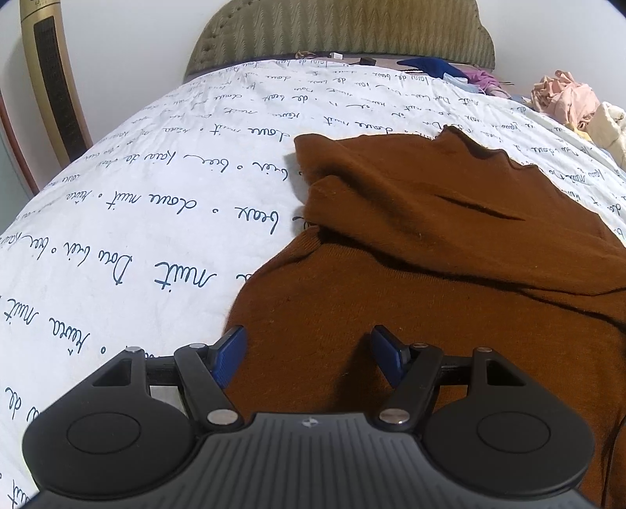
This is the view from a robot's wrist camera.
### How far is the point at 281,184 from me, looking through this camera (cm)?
It's 26.5 centimeters away.

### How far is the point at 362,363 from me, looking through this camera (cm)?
It's 15.3 centimeters away.

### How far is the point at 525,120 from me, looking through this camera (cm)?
It's 47.5 centimeters away.

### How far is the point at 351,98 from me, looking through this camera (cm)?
It's 43.1 centimeters away.

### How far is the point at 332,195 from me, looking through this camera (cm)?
It's 21.4 centimeters away.

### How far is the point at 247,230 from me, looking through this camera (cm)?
It's 22.2 centimeters away.

